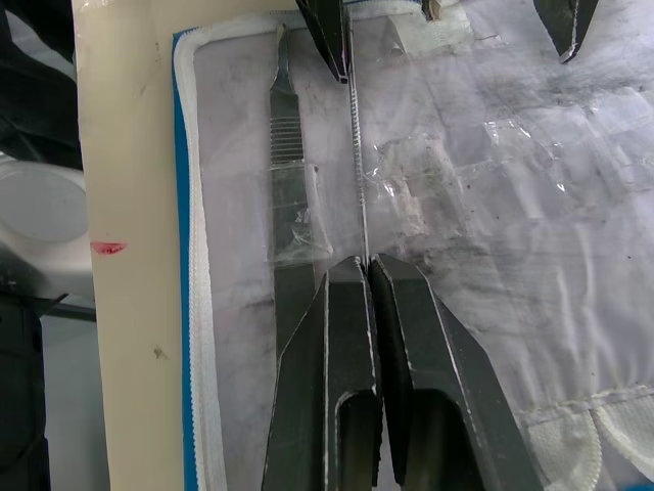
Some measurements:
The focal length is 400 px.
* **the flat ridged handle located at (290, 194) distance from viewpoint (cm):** 11.0
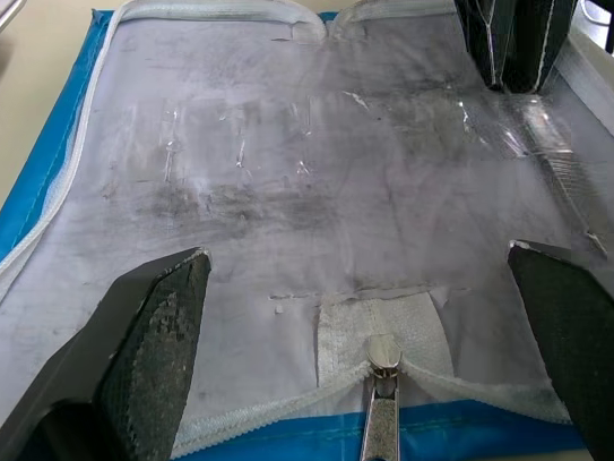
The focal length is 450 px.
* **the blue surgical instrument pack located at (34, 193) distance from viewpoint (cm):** 12.1
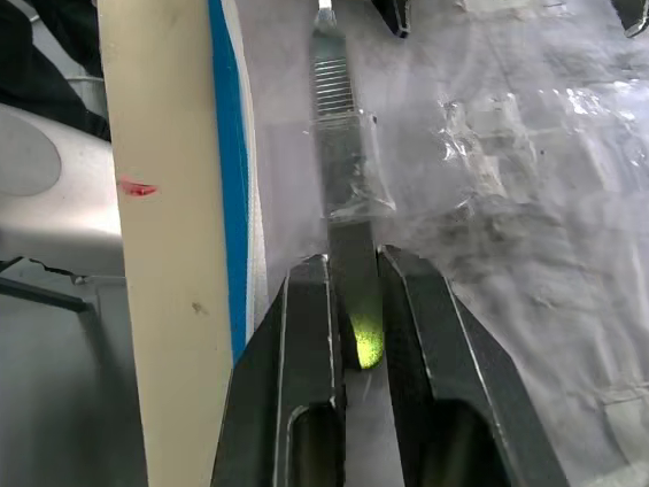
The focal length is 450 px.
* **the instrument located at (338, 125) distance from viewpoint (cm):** 10.8
